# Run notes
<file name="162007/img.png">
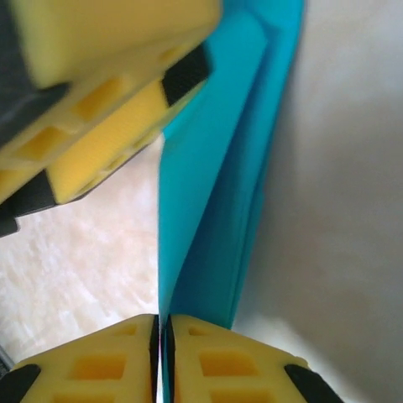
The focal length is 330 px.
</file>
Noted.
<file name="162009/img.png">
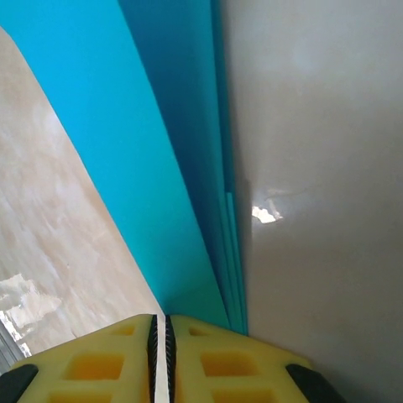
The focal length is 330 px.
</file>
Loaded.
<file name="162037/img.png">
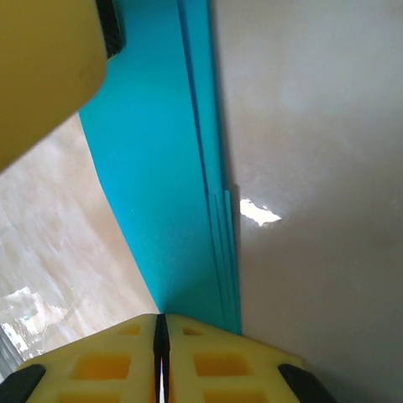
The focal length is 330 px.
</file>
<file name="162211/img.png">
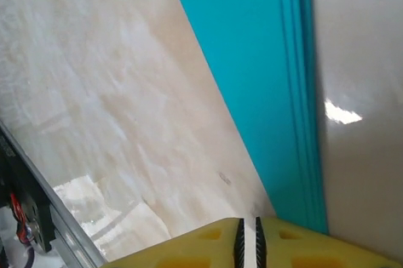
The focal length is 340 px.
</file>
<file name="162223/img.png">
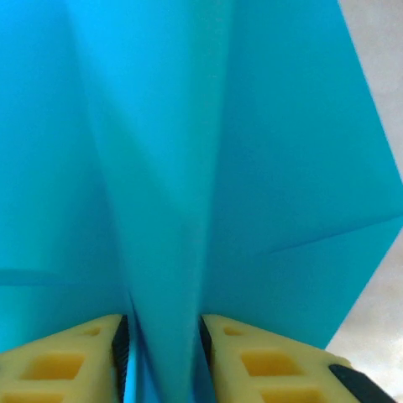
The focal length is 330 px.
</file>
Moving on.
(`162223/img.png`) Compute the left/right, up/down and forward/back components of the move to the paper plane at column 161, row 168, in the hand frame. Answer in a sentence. You'd move 0.1 centimeters to the left, 4.3 centimeters up and 1.3 centimeters forward.
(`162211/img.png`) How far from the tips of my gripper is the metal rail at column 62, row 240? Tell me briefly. Approximately 27.3 centimeters.
